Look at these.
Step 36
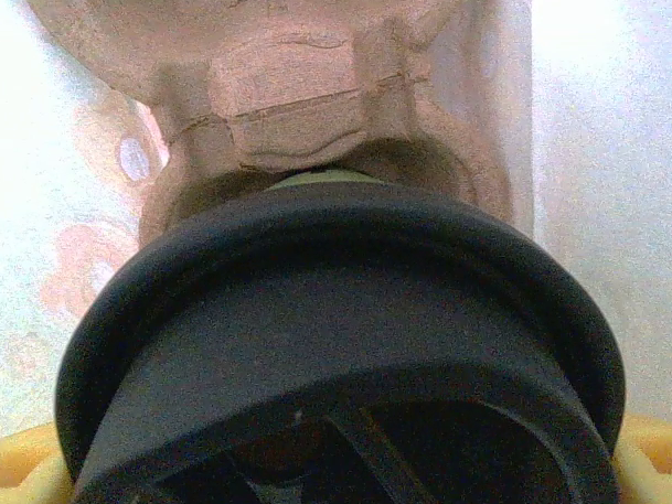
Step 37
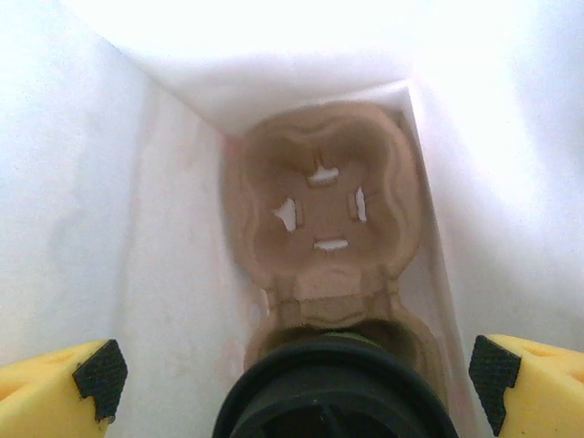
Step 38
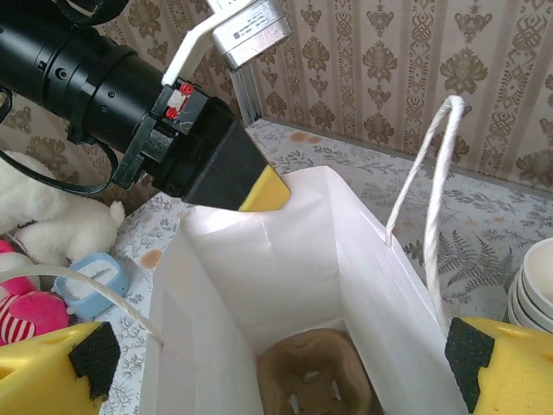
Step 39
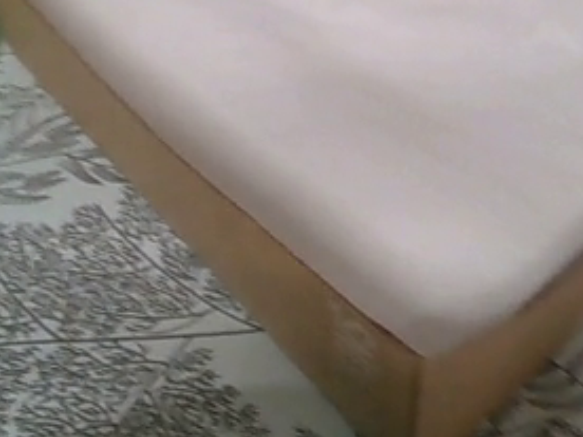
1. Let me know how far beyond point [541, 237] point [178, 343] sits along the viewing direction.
Depth difference is 3.8 centimeters.
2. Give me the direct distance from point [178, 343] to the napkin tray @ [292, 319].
Roughly 4.2 centimeters.
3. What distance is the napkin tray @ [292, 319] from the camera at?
Roughly 19.3 centimeters.
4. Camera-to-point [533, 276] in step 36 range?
Roughly 6.2 centimeters from the viewpoint.
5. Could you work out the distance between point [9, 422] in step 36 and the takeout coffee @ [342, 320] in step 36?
Somewhere around 21.4 centimeters.
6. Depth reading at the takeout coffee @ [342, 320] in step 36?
The depth is 5.2 centimeters.
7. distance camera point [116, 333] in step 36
6.2 centimeters from the camera.
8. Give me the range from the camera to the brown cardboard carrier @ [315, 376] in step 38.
35.3 centimeters.
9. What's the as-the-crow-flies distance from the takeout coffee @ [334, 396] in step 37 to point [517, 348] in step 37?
They're about 5.5 centimeters apart.
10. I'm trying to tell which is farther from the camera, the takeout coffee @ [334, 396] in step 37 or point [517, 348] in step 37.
My answer is the takeout coffee @ [334, 396] in step 37.
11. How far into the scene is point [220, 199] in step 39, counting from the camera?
17.9 centimeters from the camera.
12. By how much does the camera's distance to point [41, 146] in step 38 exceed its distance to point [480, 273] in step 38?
I'd say 13.6 centimeters.
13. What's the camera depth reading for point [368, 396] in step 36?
It's about 4.8 centimeters away.
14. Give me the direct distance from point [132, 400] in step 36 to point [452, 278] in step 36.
~4.6 centimeters
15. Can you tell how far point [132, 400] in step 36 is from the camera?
5.5 centimeters or so.
